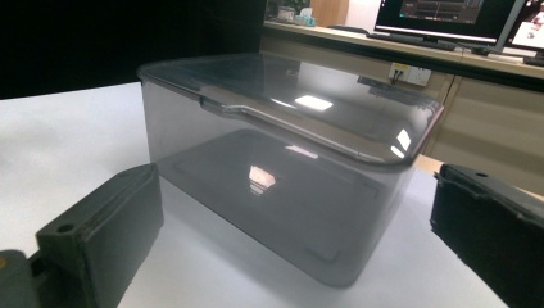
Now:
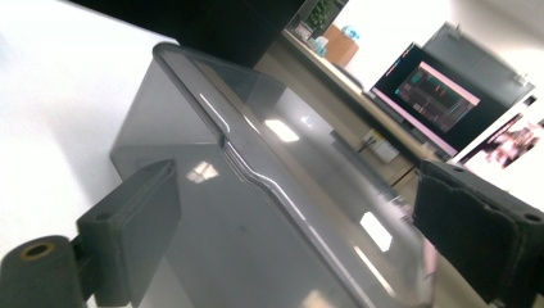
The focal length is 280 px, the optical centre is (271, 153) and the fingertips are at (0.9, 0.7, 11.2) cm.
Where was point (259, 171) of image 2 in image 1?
[232, 104]
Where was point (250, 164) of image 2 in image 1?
[224, 103]
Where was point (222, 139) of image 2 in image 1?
[201, 100]
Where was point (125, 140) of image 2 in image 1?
[155, 151]
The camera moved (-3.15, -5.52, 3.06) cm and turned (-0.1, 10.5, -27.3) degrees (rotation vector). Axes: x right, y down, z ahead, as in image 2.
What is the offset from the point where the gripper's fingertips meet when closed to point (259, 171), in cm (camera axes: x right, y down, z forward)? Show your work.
In image 1: (232, 104)
Lens distortion: small
With the camera's turn undone = (232, 104) rotated by (0.1, -10.5, 27.3) degrees = (208, 77)
Parallax in y = 77 - 171 = -94 px
Pixels from centre = 77 - 153 = -76 px
Depth = (focal length * move down - pixels from centre * move ahead) / parallax = (280 * (-5.52) - (-76) * 3.06) / (-94) = (-1545.6 - (-232.56)) / (-94) = -1313.04 / (-94) = 14.0 cm
Right of the camera = (x - centre x) * depth / focal length = (259 - 271) * 14.0 / 280 = -0.6 cm
Down from the camera = (y - centre y) * depth / focal length = (171 - 153) * 14.0 / 280 = 0.9 cm
Offset = (right, down, depth) - fingertips = (-0.6, 0.9, 14.0) - (0.9, 0.7, 11.2) = (-1.5, 0.2, 2.8) cm
Is that point where the fingertips would close? no
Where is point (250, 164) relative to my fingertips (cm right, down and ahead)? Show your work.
In image 1: (224, 103)
Lens distortion: small
With the camera's turn undone = (224, 103) rotated by (0.1, -10.5, 27.3) degrees = (201, 72)
Parallax in y = 72 - 164 = -92 px
Pixels from centre = 72 - 153 = -81 px
Depth = (focal length * move down - pixels from centre * move ahead) / parallax = (280 * (-5.52) - (-81) * 3.06) / (-92) = (-1545.6 - (-247.86)) / (-92) = -1297.74 / (-92) = 14.1 cm
Right of the camera = (x - centre x) * depth / focal length = (250 - 271) * 14.1 / 280 = -1.1 cm
Down from the camera = (y - centre y) * depth / focal length = (164 - 153) * 14.1 / 280 = 0.6 cm
Offset = (right, down, depth) - fingertips = (-1.1, 0.6, 14.1) - (0.9, 0.7, 11.2) = (-2.0, -0.1, 2.9) cm
Is that point where the fingertips would close? no
